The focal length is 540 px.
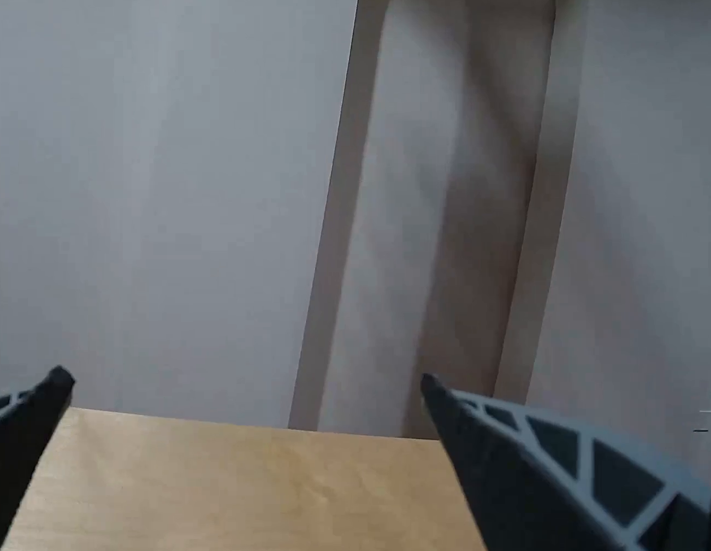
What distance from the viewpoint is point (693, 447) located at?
7.125ft

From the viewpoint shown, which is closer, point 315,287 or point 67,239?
point 67,239

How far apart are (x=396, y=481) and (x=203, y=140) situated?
1131mm

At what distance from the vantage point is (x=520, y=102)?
75.32 inches

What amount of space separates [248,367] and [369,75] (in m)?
1.01

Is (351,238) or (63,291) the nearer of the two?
(63,291)

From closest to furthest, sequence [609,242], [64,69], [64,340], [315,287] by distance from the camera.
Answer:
1. [64,69]
2. [64,340]
3. [315,287]
4. [609,242]

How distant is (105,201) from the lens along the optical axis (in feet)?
4.87

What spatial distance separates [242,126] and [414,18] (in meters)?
0.76

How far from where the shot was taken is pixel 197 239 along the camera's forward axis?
4.665 feet

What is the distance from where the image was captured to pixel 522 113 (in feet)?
6.30

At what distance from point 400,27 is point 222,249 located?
3.146 feet

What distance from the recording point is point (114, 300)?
153.5cm

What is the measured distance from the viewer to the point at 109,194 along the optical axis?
148.5 centimetres

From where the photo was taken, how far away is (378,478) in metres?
0.51

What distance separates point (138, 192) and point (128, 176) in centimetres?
5.7

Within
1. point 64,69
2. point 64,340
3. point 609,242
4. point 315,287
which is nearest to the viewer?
point 64,69

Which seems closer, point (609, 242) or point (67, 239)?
point (67, 239)

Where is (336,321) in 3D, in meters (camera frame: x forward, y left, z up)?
(1.781, 0.053, -0.158)

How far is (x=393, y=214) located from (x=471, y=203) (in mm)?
287

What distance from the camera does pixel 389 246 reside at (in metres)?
1.81

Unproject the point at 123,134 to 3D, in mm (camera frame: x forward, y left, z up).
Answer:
(1475, 681, 421)

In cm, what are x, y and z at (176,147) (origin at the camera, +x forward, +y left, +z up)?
(136.7, 47.3, 34.3)
